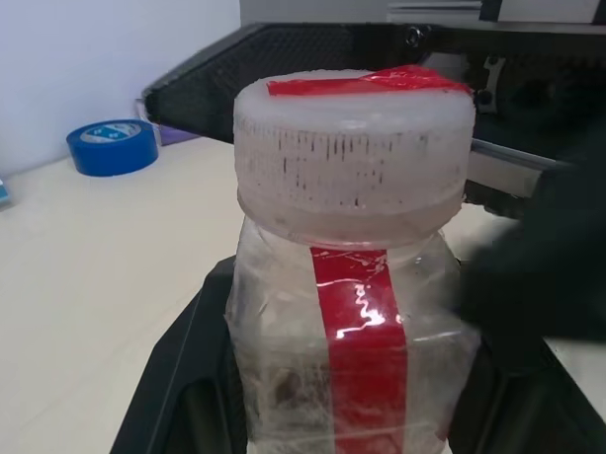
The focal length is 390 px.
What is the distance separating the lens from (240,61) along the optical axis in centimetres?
7.6

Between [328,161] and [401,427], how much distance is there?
1.79 inches

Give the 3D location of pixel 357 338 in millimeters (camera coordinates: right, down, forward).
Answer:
(8, 16, 57)

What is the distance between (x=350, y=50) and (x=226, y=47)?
32 mm

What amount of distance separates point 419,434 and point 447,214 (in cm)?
3.8

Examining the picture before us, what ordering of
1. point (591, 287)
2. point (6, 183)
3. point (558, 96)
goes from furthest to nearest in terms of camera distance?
point (6, 183) > point (558, 96) > point (591, 287)

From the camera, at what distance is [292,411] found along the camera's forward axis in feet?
0.208

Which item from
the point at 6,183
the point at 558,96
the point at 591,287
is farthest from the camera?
the point at 6,183

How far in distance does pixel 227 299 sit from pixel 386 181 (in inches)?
1.36

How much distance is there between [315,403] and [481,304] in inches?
1.21

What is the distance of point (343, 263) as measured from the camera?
6.1 cm

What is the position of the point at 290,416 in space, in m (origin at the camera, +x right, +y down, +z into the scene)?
(-0.002, 0.031, 0.064)

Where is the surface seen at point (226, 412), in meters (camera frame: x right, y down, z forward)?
(-0.012, 0.030, 0.062)

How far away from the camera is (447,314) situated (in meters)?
0.061

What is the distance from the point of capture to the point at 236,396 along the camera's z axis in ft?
0.210

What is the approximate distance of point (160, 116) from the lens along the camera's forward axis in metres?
0.068

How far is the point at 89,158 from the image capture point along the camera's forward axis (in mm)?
519

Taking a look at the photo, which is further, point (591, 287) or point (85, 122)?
point (85, 122)

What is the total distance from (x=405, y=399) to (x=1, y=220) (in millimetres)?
523

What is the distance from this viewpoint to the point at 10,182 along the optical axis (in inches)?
20.18

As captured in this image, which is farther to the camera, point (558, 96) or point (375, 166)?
point (558, 96)

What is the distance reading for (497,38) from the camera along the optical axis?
89 millimetres

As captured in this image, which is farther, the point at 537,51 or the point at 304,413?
the point at 537,51
